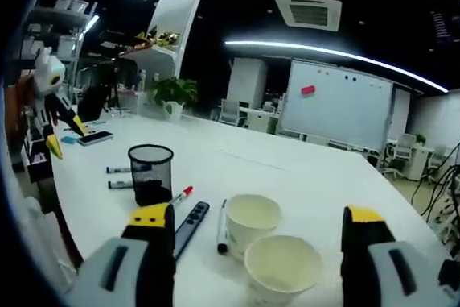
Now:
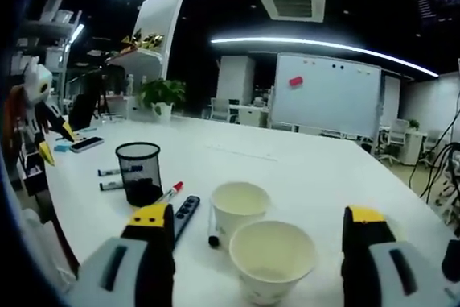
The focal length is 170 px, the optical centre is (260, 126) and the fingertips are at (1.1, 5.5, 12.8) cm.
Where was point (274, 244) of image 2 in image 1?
[284, 256]
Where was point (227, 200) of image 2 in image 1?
[241, 212]
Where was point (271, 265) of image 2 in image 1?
[280, 276]
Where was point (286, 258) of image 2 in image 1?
[294, 270]
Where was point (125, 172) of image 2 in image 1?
[134, 172]
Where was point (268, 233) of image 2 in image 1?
[279, 247]
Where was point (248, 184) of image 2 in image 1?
[262, 197]
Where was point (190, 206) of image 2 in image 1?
[200, 212]
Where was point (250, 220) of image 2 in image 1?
[263, 233]
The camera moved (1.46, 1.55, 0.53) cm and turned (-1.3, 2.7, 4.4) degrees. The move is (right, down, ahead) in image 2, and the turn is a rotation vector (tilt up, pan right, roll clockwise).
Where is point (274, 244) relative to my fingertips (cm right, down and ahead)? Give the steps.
In image 1: (284, 256)
Lens distortion: too large to triangulate
Depth by eye ≈ 14.0 cm
Right of the camera ≈ 1.5 cm
Down from the camera ≈ 11.7 cm
From the fingertips = (right, down, depth) - fingertips = (1.5, 11.7, 14.0) - (1.1, 5.5, 12.8) = (0.4, 6.2, 1.2) cm
Between the fingers? no
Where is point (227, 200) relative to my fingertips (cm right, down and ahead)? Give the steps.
In image 1: (241, 212)
Lens distortion: too large to triangulate
Depth by eye ≈ 20.9 cm
Right of the camera ≈ -4.4 cm
Down from the camera ≈ 9.8 cm
From the fingertips = (right, down, depth) - fingertips = (-4.4, 9.8, 20.9) - (1.1, 5.5, 12.8) = (-5.5, 4.3, 8.1) cm
Between the fingers? no
